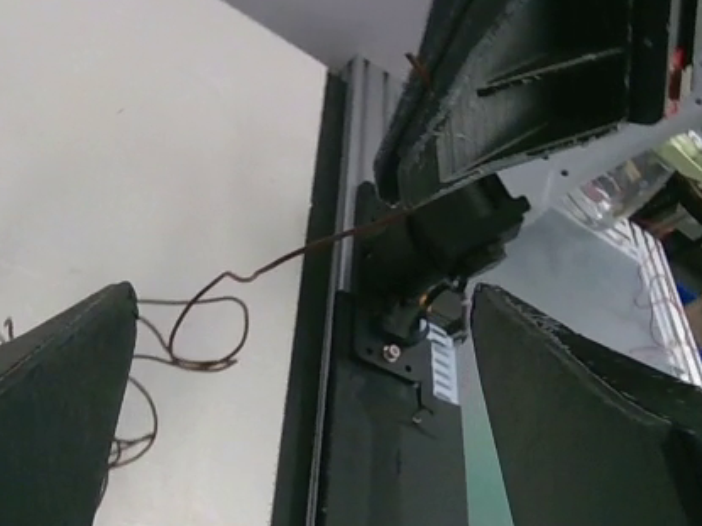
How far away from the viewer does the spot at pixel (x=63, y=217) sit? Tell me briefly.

The camera is 431 mm from the spot at pixel (x=63, y=217).

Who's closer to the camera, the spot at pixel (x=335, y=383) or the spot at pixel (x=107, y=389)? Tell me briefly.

The spot at pixel (x=107, y=389) is in front.

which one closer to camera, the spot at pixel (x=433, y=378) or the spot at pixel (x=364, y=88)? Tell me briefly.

Should be the spot at pixel (x=433, y=378).

